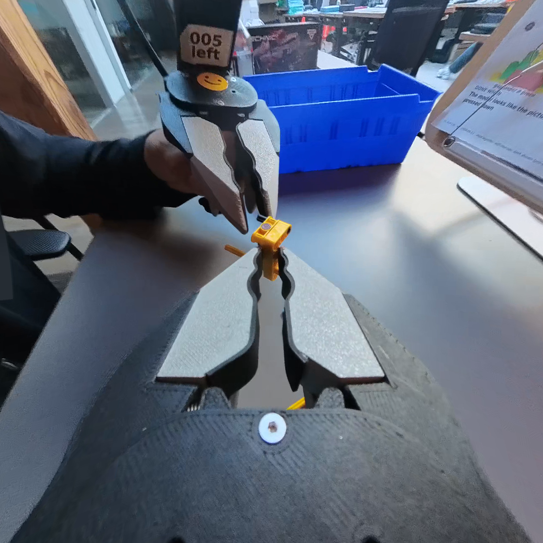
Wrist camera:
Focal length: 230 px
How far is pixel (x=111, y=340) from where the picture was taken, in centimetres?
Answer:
About 21.3cm.
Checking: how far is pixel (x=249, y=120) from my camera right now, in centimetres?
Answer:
About 18.8cm.
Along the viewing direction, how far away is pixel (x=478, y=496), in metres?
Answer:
About 0.044m.
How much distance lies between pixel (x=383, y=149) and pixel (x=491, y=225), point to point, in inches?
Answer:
7.5in or so.
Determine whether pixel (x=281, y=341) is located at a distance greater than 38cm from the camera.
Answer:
nope
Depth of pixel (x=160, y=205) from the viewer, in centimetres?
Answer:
The camera is 31.6cm from pixel (x=160, y=205).
